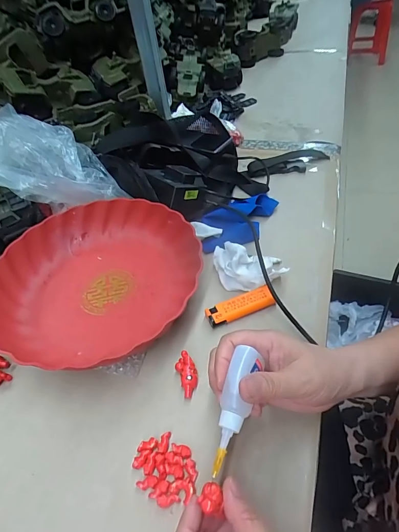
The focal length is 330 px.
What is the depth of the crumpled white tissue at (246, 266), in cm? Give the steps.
Edge pixels: (216, 247), (287, 272)
Actual size ≈ 9.1 cm
Apparent size = √((287 − 216)² + (272 − 247)²) = 75 px
Distance = focal length × actual size ÷ apparent size = 330 × 9.1 ÷ 75 = 40.0 cm
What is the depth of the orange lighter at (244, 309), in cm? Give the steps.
Edge pixels: (208, 319), (271, 294)
Actual size ≈ 7.7 cm
Apparent size = √((271 − 208)² + (319 − 294)²) = 68 px
Distance = focal length × actual size ÷ apparent size = 330 × 7.7 ÷ 68 = 37.4 cm
